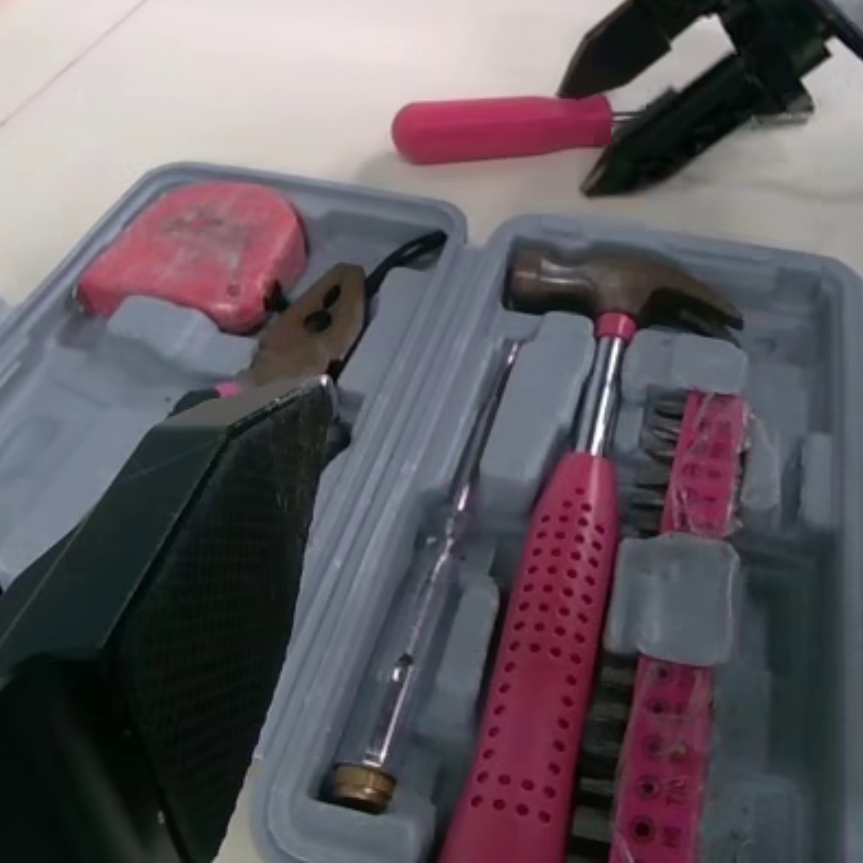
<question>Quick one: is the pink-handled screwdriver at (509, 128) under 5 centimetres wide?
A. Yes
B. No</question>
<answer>A</answer>
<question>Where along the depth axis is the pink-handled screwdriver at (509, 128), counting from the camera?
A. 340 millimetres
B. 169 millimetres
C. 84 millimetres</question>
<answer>A</answer>
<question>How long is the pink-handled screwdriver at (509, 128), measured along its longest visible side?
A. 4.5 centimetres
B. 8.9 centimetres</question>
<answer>B</answer>
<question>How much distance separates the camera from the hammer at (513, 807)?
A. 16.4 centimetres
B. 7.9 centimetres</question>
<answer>A</answer>
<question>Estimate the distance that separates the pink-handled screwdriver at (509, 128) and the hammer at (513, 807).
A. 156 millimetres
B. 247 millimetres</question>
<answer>B</answer>
